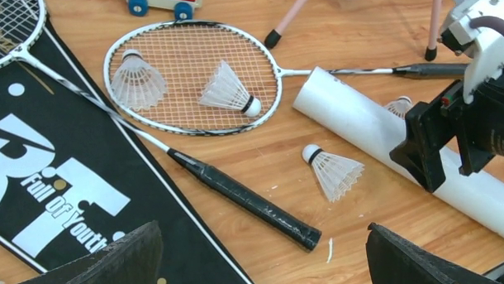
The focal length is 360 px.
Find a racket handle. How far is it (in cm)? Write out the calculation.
Location: (298, 231)
Edges: (167, 151), (317, 242)
Apparent span = sqrt((317 - 167)^2 + (242 - 151)^2) = 175 px
True span ≈ 20.7 cm
Depth = focal length * true span / apparent span = 360 * 20.7 / 175 = 42.6 cm
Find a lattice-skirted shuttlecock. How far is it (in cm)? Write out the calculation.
Location: (140, 87)
Edges: (119, 67), (155, 104)
Apparent span = sqrt((155 - 119)^2 + (104 - 67)^2) = 52 px
True span ≈ 5.9 cm
Depth = focal length * true span / apparent span = 360 * 5.9 / 52 = 40.8 cm
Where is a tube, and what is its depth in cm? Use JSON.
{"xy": [330, 103], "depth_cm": 47.5}
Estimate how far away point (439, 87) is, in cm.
63.8
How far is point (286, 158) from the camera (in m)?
0.487
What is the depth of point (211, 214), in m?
0.425
